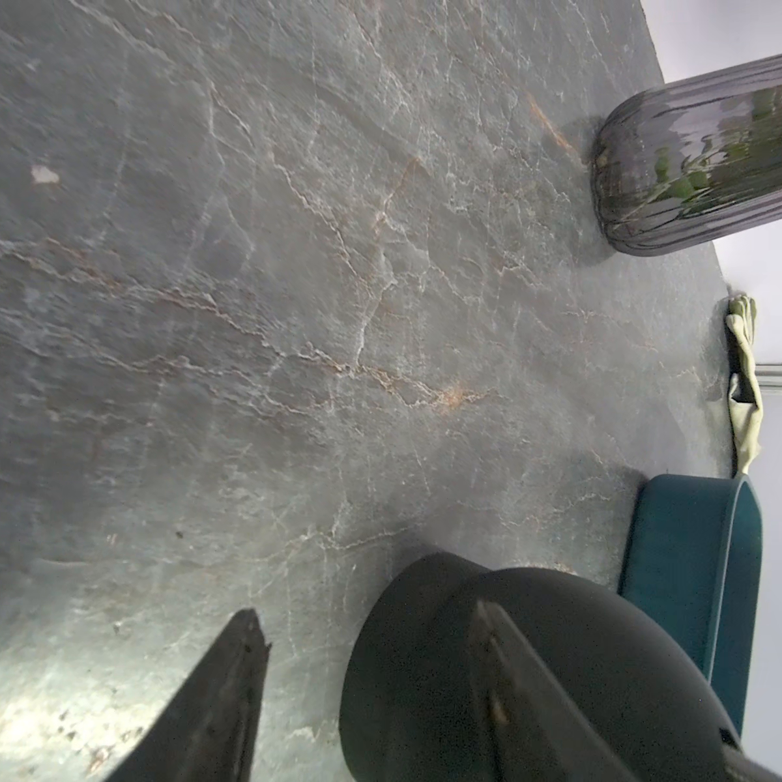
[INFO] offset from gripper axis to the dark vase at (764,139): 23 centimetres to the right, 9 centimetres up
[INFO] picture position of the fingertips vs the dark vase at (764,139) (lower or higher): lower
